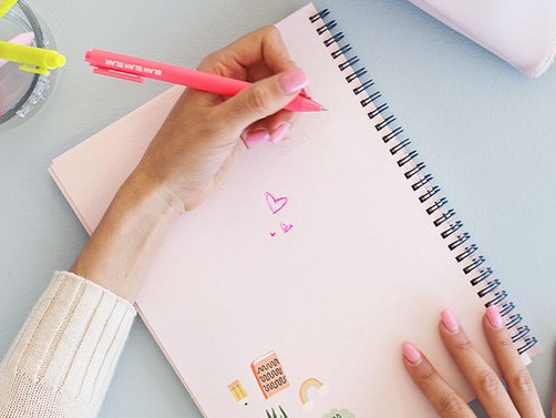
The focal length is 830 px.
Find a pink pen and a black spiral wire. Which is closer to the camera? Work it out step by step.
Pink pen: at (176, 75), depth ≈ 41.7 cm
Black spiral wire: at (425, 189), depth ≈ 49.1 cm
Comparison: 41.7 < 49.1
Closer: pink pen
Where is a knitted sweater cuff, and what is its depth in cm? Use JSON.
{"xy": [72, 338], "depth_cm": 45.4}
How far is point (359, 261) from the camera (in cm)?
48.5
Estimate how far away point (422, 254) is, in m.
0.485
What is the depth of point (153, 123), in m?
0.484
